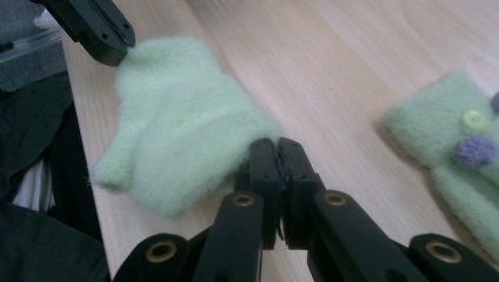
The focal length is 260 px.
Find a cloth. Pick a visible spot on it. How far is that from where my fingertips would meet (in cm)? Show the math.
Where the fingertips would meet: at (269, 155), depth ≈ 11.2 cm
Cloth: at (191, 120), depth ≈ 12.0 cm
Ahead = object depth − fingertip depth = 12.0 − 11.2 = 0.8 cm
Right of the fingertips ≈ -3.6 cm
Down from the fingertips ≈ -1.6 cm
Total distance = √(ahead² + right² + down²) = √(0.8² + (-3.6)² + (-1.6)²) = 4.0 cm
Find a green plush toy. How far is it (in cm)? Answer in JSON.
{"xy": [443, 125], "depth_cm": 13.4}
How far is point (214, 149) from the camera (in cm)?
9.9
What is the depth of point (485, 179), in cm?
12.3
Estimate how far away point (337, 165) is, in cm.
14.3
